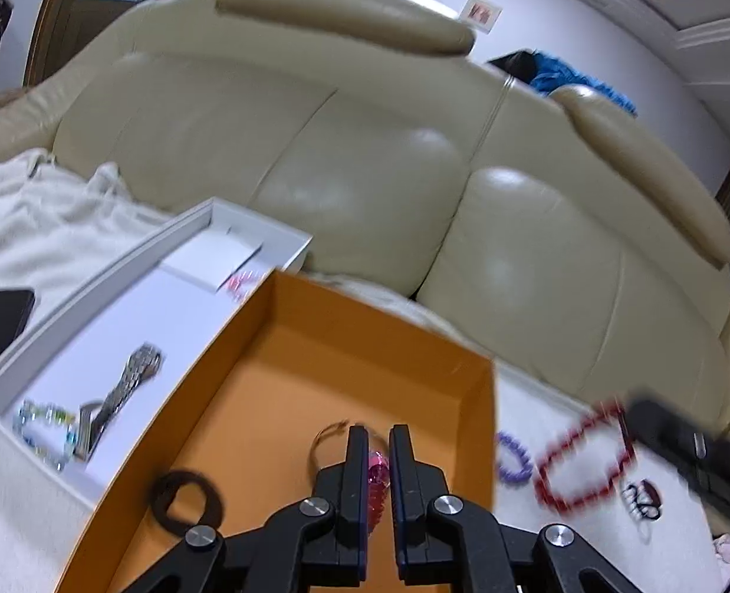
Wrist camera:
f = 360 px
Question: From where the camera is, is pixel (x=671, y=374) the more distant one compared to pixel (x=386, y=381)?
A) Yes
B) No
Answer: A

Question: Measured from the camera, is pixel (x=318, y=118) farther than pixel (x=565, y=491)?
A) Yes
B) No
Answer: A

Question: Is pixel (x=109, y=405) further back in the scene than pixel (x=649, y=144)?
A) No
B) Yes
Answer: A

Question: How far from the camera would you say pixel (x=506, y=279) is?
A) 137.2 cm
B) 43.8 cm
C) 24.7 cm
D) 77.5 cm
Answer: B

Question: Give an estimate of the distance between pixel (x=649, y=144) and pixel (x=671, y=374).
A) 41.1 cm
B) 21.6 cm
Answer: A

